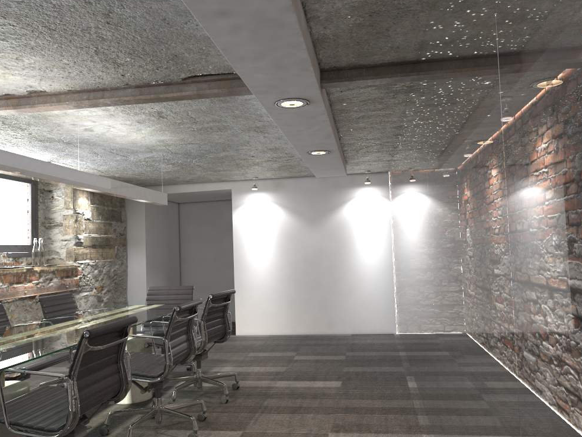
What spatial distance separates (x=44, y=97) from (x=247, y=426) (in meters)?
2.45

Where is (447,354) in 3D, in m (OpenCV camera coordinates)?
(0.65, 0.57, 2.18)

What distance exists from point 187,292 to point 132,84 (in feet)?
8.33

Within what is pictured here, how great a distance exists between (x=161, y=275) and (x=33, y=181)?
256cm

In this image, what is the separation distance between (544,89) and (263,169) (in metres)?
5.64

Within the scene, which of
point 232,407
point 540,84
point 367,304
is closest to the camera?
point 540,84

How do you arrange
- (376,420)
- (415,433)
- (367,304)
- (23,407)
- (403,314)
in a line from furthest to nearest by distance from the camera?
(367,304) > (403,314) > (376,420) > (415,433) > (23,407)

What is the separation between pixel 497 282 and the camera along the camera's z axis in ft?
4.18

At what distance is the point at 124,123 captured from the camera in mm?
3962

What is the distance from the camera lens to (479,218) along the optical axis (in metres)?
1.44

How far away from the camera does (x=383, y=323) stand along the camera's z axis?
6.96m

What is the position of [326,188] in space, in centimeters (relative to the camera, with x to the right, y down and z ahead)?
(48, -42, 717)

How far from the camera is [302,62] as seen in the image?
2.43 metres

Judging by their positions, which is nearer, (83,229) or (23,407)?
(23,407)

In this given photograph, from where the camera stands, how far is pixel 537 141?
3.05 ft

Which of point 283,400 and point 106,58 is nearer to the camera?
point 106,58

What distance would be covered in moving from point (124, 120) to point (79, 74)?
3.33 feet

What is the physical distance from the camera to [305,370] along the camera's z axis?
4.98 m

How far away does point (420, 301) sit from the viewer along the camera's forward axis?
3.33 metres

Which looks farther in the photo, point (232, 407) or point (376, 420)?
point (232, 407)

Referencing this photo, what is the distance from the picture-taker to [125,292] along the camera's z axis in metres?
7.45

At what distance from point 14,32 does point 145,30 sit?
57 cm

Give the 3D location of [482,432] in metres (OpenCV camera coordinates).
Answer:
(0.56, 0.62, 1.53)
